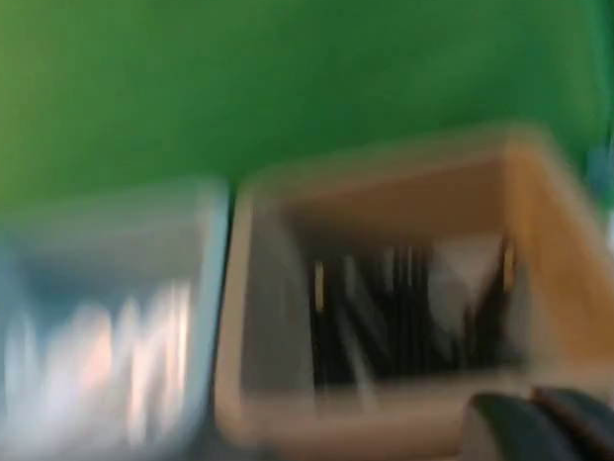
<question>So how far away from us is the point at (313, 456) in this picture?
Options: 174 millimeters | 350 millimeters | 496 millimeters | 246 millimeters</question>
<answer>496 millimeters</answer>
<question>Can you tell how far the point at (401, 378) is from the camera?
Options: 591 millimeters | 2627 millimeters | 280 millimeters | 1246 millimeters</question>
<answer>591 millimeters</answer>
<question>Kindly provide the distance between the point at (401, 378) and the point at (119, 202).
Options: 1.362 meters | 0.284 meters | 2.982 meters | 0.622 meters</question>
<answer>0.284 meters</answer>
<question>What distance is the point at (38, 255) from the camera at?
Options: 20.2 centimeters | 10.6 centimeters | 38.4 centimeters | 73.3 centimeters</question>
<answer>73.3 centimeters</answer>
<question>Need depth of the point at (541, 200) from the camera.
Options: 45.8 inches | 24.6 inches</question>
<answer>24.6 inches</answer>
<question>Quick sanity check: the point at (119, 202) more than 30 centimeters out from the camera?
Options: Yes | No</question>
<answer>Yes</answer>
